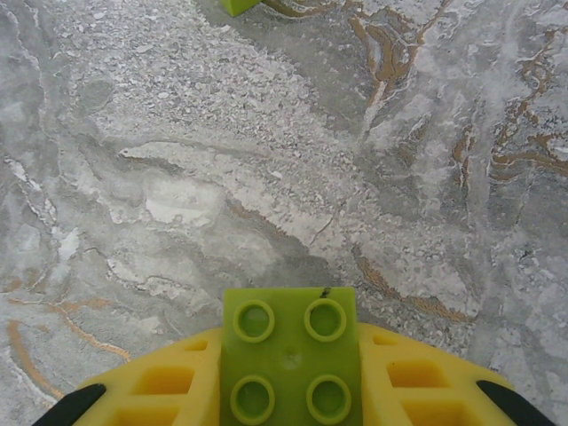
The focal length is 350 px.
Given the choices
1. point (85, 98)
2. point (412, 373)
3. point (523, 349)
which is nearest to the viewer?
point (412, 373)

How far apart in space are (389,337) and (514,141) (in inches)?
3.05

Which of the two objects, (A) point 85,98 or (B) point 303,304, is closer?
(B) point 303,304

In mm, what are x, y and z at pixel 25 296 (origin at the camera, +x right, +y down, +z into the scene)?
(-78, 25, 103)

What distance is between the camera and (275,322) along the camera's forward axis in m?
0.079

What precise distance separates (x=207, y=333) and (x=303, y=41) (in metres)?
0.100

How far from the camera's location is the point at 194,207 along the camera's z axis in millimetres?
108

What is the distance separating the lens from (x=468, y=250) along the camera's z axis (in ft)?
0.339

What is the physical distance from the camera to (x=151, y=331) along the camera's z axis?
10.0 cm

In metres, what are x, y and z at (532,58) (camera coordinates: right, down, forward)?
(0.084, -0.053, 0.117)

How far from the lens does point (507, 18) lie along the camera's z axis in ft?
0.397

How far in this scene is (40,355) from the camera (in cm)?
9.9

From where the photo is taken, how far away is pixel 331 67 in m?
0.118

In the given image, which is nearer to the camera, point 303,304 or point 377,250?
point 303,304

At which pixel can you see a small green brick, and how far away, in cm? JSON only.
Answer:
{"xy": [290, 360], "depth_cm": 7.6}

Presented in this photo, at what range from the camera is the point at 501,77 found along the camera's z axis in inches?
4.56

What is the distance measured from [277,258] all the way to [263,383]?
0.126ft

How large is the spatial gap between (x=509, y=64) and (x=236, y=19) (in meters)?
0.096
